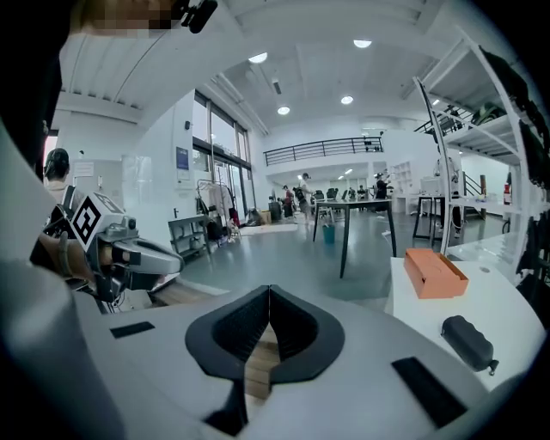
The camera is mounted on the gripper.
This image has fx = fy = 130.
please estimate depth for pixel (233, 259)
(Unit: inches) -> 79.6 in
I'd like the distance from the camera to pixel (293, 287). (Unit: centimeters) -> 116.7 cm
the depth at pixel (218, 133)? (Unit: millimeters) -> 3648 mm
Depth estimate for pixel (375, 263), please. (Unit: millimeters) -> 1265 mm
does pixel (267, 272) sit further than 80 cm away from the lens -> yes
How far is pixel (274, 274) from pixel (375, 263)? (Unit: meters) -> 1.216 m
